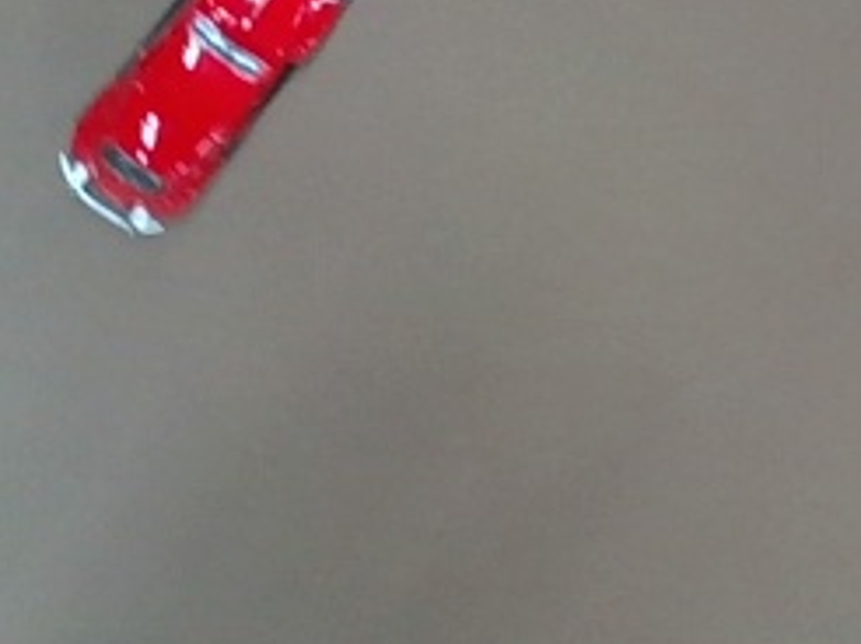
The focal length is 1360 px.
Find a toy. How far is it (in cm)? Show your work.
Pixel: (211, 68)
Opposite edges: (154, 34), (258, 116)
Size in the image = √((258 − 154)² + (116 − 34)²) = 132 px
Actual size ≈ 4.2 cm
Depth = focal length × actual size ÷ size in the image = 1360 × 4.2 ÷ 132 = 43.3 cm
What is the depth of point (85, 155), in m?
0.46
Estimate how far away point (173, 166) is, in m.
0.45
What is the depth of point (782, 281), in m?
0.52
